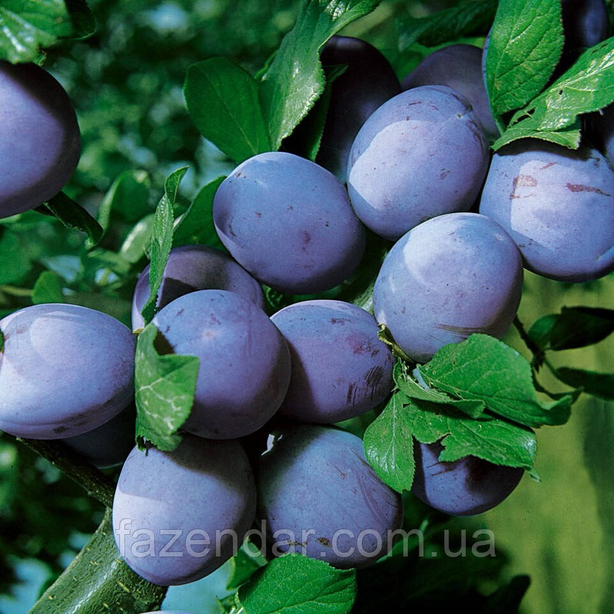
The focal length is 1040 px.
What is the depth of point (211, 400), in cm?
28.3
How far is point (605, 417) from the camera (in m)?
0.433
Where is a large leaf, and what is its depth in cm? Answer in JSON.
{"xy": [226, 107], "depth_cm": 36.7}
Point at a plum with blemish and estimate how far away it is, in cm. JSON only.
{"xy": [449, 284], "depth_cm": 30.3}
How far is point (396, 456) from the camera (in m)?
0.308
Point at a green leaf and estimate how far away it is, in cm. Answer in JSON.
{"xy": [161, 239], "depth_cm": 29.9}
